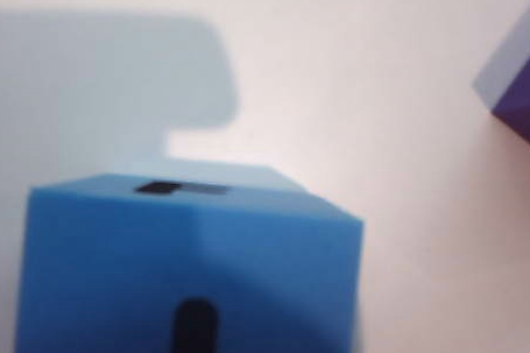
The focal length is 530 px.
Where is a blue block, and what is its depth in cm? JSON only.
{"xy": [185, 308], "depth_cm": 7.7}
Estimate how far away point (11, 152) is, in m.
0.125
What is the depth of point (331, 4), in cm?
12.9
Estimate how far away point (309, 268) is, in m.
0.078
